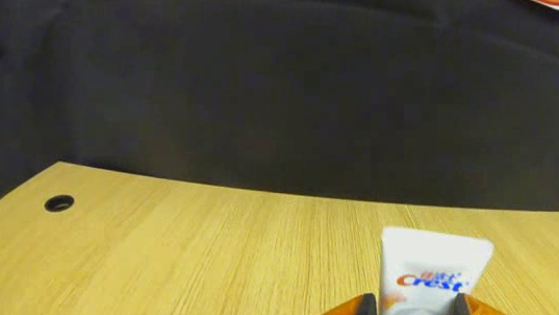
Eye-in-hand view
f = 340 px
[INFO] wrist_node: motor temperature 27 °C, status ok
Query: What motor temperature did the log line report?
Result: 27 °C
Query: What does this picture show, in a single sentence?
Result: It shows a white Crest tube at a gripper's orange and black fingertips, over a pale wooden tabletop in front of a black backdrop.
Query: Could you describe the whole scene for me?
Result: A light wood-grain surface with a dark round hole near its left end stretches across the lower part of the view, with a plain black backdrop behind it. Near the bottom right, a white tube with Crest branding sits by the orange and black tips of what looks like a gripper. A bit of something reddish-orange and white also peeks in at the top right corner.
Query: How far away from the viewer does the wooden desktop at (x=171, y=277) sit? No need to be exact. Tell me briefly.
Result: About 30 centimeters.
